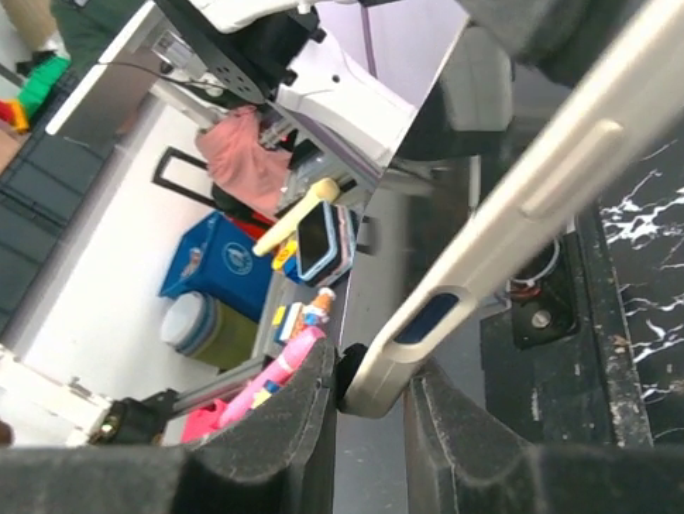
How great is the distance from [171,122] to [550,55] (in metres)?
3.08

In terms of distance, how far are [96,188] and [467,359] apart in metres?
2.30

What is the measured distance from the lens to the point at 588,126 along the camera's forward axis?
2.53 inches

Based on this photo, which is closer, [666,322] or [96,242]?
[666,322]

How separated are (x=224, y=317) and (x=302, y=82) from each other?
6.598ft

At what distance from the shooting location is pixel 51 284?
86.98 inches

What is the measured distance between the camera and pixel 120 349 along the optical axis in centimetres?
232.0

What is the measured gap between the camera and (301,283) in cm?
94.5

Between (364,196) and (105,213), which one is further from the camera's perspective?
(105,213)

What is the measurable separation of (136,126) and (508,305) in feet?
8.49

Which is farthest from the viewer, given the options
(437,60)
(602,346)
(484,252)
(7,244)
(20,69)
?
(20,69)

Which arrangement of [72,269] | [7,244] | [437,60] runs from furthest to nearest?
[72,269]
[7,244]
[437,60]

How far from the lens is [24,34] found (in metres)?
2.85

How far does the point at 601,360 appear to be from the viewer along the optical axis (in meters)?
0.48

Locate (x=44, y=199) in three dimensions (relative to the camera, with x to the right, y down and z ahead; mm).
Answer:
(-1190, -227, 2303)

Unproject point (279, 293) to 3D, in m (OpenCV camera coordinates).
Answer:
(-0.110, 0.066, 1.011)

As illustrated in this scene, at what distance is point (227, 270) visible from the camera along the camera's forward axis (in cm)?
243.4

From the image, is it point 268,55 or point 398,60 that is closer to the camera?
point 268,55

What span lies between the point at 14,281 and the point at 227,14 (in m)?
2.04

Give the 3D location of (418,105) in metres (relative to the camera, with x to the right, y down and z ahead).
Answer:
(0.115, -0.226, 0.830)

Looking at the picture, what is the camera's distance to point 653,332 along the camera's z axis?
1.496 ft

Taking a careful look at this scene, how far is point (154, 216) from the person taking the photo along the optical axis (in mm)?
2672

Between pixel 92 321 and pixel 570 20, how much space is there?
96.60 inches
